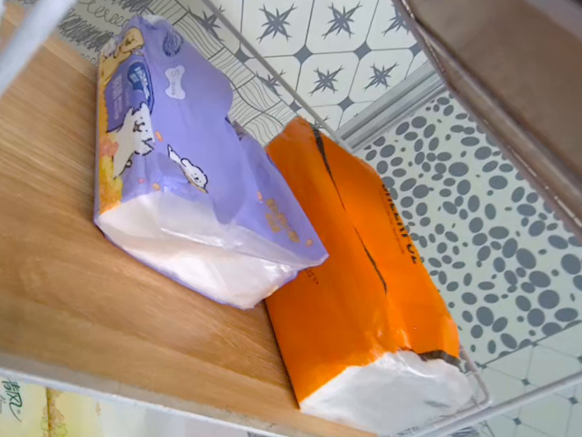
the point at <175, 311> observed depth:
201 mm
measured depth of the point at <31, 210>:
155 mm
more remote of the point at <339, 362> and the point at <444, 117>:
the point at <444, 117>
